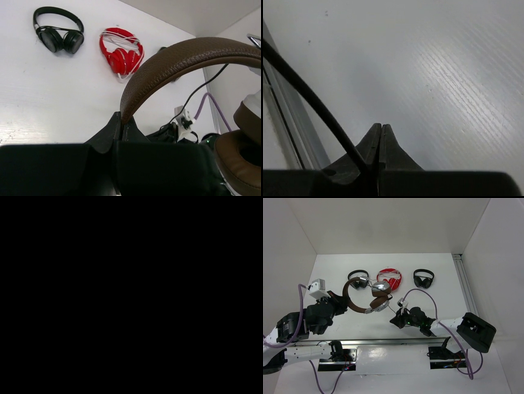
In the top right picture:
Along the viewing direction, how far away is point x=382, y=106?
[A] 22 cm
[B] 41 cm
[C] 77 cm
[D] 12 cm
A
Which is nearer in depth, point x=492, y=140 or point x=405, y=15?
[A] point x=492, y=140
[B] point x=405, y=15
A
Point x=427, y=90 or point x=390, y=180: which one is farther away from the camera?
[A] point x=427, y=90
[B] point x=390, y=180
A
What's the camera's distance to point x=416, y=138?
[A] 60 cm
[B] 12 cm
[C] 35 cm
[D] 20 cm
D
distance from point x=492, y=140 to point x=427, y=90?
[A] 7 cm
[B] 10 cm
A
